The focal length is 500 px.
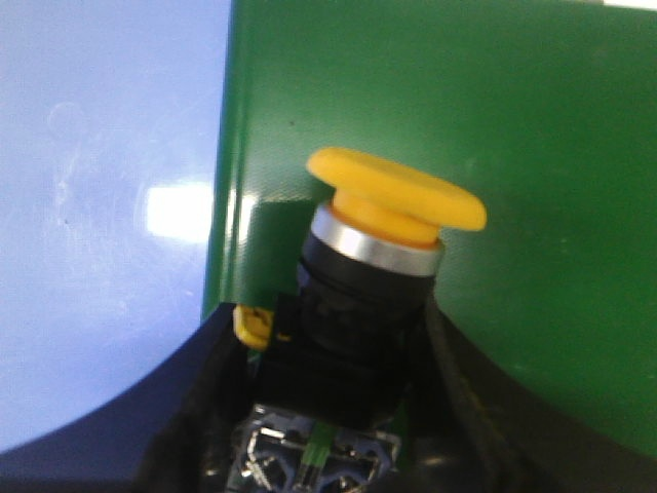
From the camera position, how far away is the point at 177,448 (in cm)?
6.8

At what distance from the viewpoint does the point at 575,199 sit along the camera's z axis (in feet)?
0.48

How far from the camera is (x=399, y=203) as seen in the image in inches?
3.98

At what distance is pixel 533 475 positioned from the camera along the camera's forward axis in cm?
6.2

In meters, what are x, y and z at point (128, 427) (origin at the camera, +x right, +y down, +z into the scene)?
(-0.027, 0.027, 0.068)

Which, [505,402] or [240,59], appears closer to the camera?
[505,402]

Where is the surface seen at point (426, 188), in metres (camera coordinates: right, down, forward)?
(0.020, -0.007, 0.102)

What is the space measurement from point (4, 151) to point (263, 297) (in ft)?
0.33

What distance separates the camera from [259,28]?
0.476 ft

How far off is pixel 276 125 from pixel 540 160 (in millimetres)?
77

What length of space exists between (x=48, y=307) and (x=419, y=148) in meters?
0.13

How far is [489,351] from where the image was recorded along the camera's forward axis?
146mm

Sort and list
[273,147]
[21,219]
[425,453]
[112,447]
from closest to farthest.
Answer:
[112,447], [425,453], [273,147], [21,219]

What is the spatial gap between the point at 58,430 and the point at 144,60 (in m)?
0.13

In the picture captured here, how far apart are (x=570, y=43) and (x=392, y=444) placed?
12.0 cm

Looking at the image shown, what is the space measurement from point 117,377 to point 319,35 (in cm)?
12.7

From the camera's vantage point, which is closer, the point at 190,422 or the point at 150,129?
the point at 190,422

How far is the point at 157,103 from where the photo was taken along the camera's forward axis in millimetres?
164

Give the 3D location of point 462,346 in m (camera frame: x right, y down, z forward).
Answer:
(0.026, 0.024, 0.101)

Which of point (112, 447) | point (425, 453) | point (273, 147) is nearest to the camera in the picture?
point (112, 447)

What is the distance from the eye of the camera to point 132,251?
0.544 feet

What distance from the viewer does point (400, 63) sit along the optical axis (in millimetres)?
146

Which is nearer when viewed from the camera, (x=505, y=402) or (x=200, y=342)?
(x=505, y=402)
